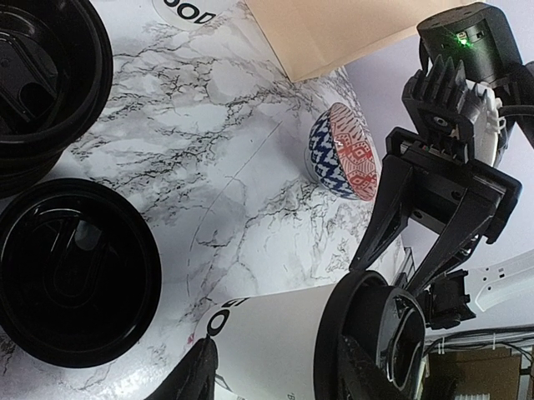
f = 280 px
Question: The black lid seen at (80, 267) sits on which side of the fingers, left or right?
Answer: For the black lid seen at (80, 267), it's left.

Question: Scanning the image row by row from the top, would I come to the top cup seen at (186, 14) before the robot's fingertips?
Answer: Yes.

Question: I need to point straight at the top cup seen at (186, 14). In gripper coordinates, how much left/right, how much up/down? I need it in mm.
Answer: Move the gripper 75 mm to the left and 155 mm up.

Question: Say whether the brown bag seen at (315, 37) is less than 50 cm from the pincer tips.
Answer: yes

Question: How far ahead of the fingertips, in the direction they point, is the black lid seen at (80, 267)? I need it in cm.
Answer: Around 3.3 cm to go.

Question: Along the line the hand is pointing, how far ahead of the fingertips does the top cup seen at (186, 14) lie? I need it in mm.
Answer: 183 mm ahead.

